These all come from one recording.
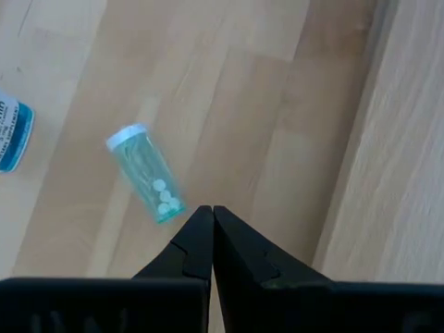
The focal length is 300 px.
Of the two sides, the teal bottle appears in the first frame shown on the left.
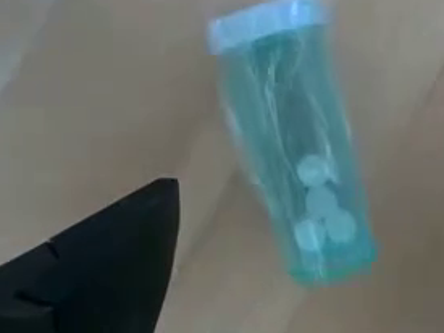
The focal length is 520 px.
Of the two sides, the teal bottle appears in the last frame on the right.
